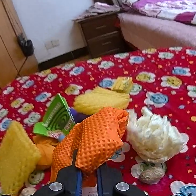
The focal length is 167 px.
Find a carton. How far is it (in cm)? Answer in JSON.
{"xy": [55, 119], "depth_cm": 24.3}
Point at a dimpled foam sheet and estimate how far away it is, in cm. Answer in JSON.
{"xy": [92, 139], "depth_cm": 10.7}
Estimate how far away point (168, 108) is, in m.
0.22
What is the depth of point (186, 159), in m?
0.15
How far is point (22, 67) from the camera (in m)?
1.39
